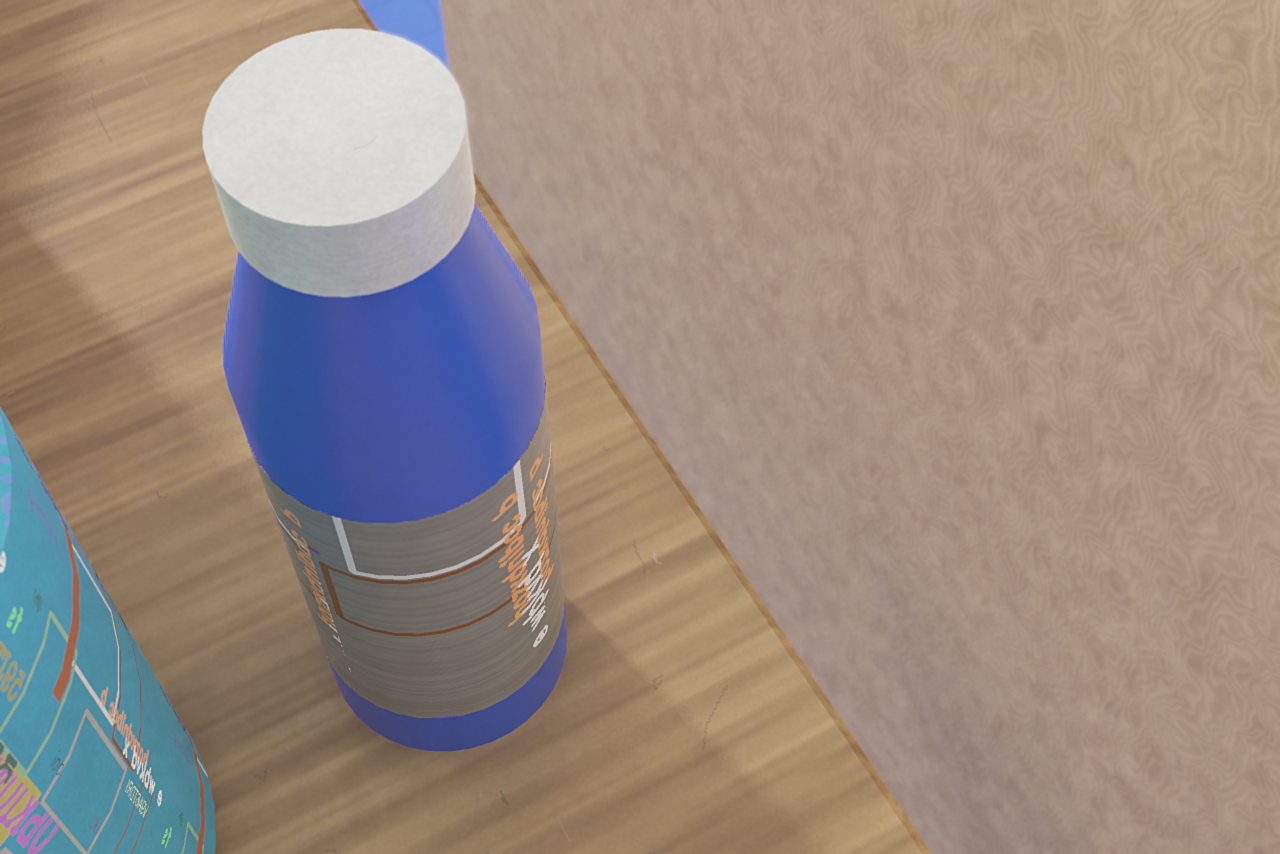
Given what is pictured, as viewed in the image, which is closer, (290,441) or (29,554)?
(29,554)

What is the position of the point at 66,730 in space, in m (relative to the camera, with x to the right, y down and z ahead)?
(-0.072, 0.038, 0.216)

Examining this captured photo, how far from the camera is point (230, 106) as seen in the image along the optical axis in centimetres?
19.9

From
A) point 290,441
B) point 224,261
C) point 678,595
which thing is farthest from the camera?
point 224,261

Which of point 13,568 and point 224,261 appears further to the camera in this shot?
point 224,261

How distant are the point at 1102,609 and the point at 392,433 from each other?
0.56 meters

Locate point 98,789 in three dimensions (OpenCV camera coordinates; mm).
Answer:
(-72, 48, 230)

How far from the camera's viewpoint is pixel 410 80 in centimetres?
20.2

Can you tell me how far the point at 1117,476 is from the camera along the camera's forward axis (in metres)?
0.66

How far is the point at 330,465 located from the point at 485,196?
0.16 metres

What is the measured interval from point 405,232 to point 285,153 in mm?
16

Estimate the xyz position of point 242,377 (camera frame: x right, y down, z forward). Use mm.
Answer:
(-51, -6, 223)

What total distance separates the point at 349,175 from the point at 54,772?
0.278 ft

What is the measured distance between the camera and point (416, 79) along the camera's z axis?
0.20 meters

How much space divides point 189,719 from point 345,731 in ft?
0.09

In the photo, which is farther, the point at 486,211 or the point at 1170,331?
the point at 1170,331

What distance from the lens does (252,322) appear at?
0.21 meters

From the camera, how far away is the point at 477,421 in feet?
0.73

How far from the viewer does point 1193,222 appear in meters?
0.55

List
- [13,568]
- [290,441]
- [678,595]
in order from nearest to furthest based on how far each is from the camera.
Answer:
1. [13,568]
2. [290,441]
3. [678,595]

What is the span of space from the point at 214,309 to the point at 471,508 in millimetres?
138

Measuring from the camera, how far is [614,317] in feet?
3.88

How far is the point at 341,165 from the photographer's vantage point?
19.5 cm
